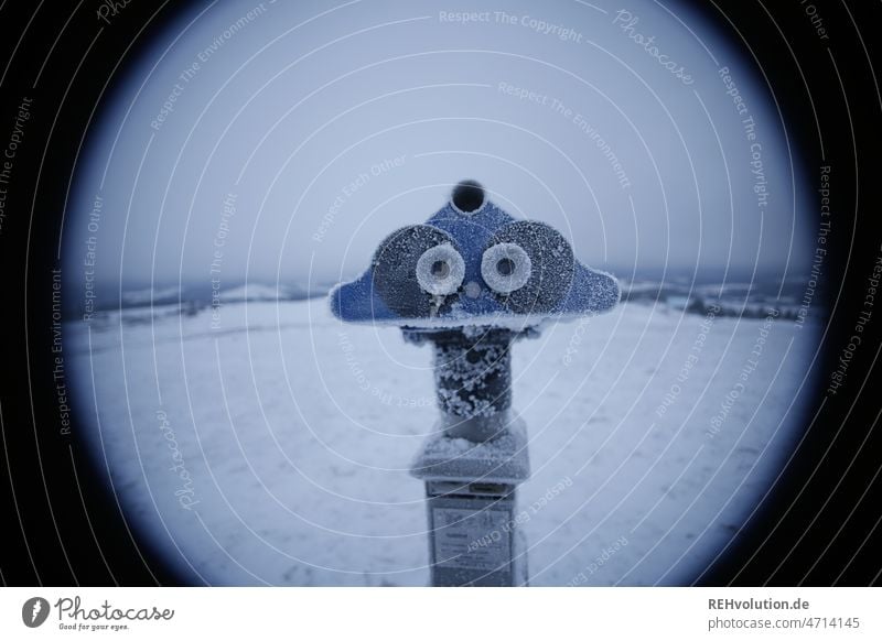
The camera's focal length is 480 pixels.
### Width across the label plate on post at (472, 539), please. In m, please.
0.073

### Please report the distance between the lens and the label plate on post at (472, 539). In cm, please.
45.1

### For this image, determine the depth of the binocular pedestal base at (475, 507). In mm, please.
445

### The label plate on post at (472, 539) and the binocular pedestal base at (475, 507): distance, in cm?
3.2

